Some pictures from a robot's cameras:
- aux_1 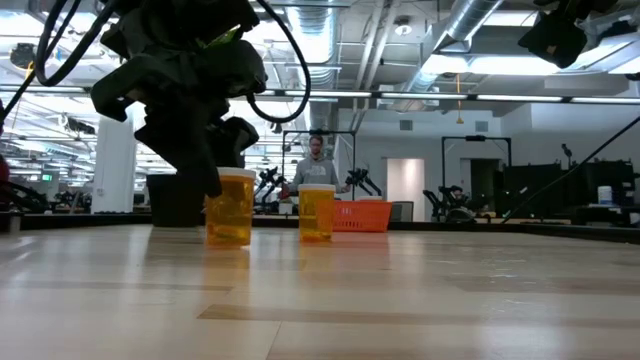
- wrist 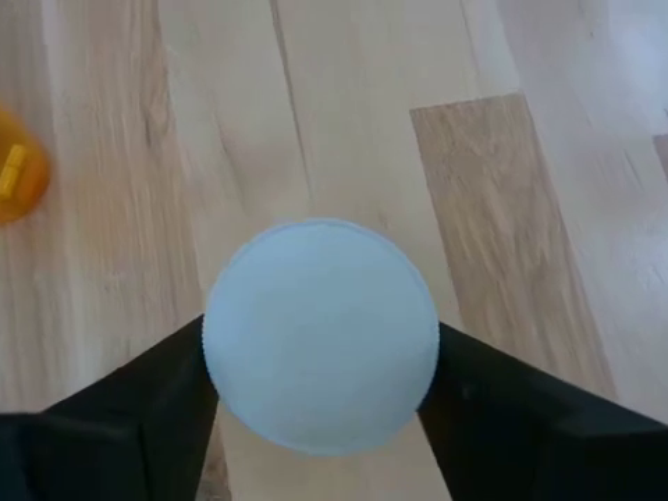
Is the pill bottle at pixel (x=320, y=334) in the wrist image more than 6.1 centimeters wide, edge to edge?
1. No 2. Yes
1
